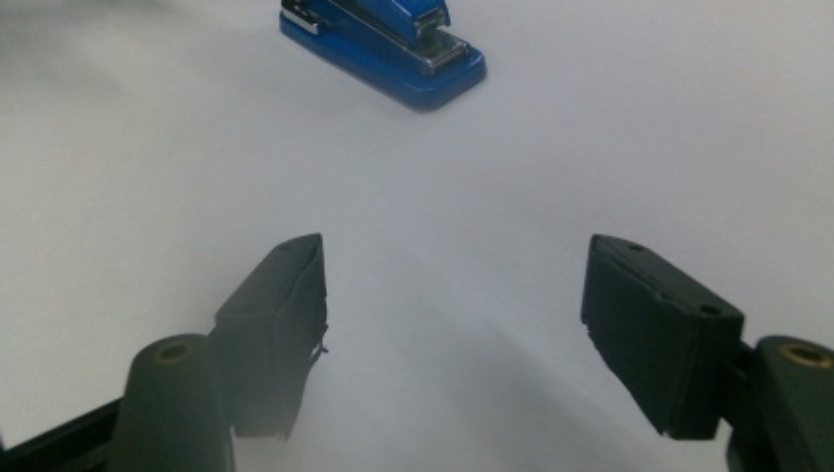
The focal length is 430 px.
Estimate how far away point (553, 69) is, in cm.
22.2
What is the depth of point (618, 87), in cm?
21.0
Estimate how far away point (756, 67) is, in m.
0.213
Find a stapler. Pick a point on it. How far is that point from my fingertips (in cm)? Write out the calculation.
Where the fingertips would meet: pixel (450, 260), depth ≈ 11.2 cm
Stapler: pixel (380, 36), depth ≈ 21.2 cm
Forward = object depth - fingertip depth = 21.2 - 11.2 = 10.0 cm
Right of the fingertips ≈ -2.7 cm
Down from the fingertips ≈ -10.6 cm
Total distance = √(forward² + right² + down²) = √(10.0² + (-2.7)² + (-10.6)²) = 14.8 cm
